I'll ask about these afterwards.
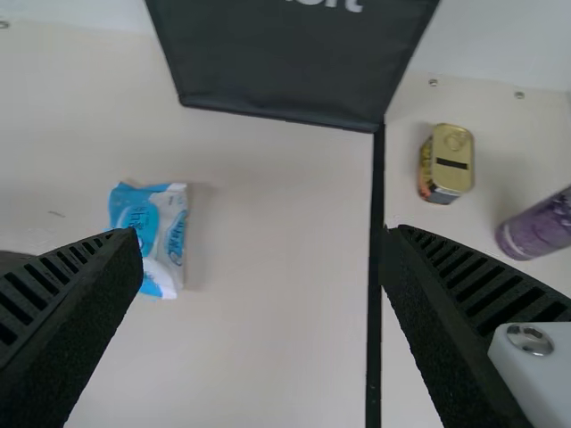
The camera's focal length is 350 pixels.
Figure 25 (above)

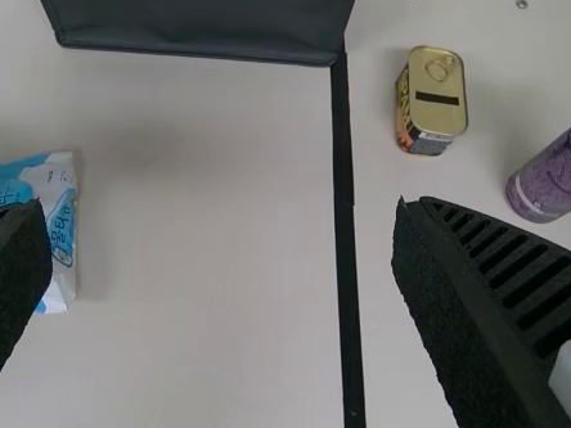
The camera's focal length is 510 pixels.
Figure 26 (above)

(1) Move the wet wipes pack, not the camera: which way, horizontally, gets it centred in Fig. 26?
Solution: right
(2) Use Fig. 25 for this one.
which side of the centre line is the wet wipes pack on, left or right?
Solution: left
